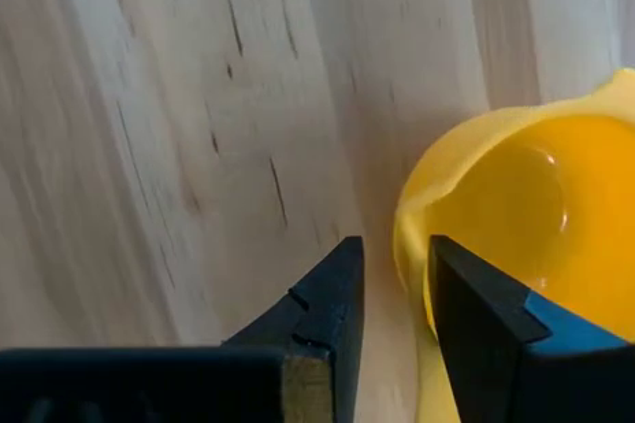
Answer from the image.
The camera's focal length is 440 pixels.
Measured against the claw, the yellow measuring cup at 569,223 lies right.
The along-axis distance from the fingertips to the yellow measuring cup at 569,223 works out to 2.2cm.
